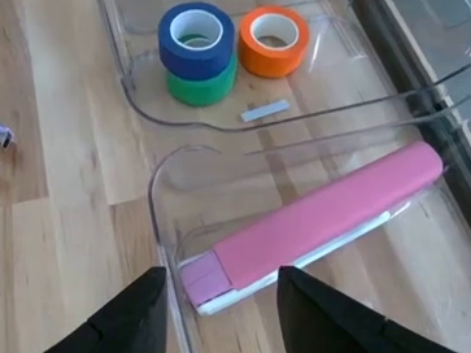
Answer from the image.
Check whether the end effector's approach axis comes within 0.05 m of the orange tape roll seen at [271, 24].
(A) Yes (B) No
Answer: (B)
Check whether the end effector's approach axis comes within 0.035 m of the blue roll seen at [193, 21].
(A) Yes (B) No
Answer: (B)
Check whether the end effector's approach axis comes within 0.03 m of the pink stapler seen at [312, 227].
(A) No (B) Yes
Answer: (A)
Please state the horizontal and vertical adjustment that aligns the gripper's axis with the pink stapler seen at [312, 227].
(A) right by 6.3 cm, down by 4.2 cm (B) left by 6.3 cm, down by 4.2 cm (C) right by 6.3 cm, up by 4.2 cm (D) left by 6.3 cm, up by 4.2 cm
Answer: (A)
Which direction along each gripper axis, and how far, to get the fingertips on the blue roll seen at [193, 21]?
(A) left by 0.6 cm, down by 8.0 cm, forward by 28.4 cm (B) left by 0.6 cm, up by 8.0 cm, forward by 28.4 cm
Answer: (B)
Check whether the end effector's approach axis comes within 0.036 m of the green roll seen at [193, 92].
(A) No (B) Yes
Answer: (B)
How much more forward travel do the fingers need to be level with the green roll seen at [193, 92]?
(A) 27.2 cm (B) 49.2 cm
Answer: (A)
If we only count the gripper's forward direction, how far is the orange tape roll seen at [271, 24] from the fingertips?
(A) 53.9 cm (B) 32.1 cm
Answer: (B)
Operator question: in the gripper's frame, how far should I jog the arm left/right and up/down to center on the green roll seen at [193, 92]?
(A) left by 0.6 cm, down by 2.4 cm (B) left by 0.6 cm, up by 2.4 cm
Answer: (B)
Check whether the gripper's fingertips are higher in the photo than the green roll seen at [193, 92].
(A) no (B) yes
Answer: (A)
